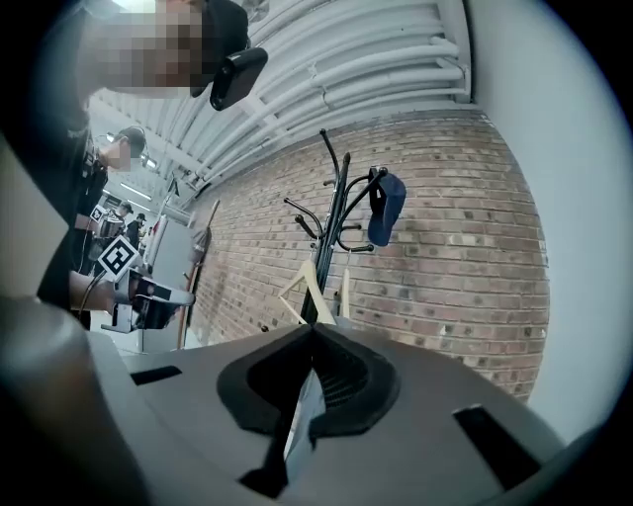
> Which is closer to where the photo was taken from, point (211,326) or the coat rack @ (341,198)? Reply in plain English.
Looks like the coat rack @ (341,198).
> What's the distance from my viewpoint to point (347,130)? Answer in metres. Roughly is fine. Reply in plain English.
I'd say 1.00 metres.
> quick q: point (341,199) under 0.3 metres from the cam? Yes or no?
No.
> Work out how far point (200,331) is from the camera's viewpoint. Answer in metres. Roughly is fine. Reply in plain English.
The depth is 1.20 metres.
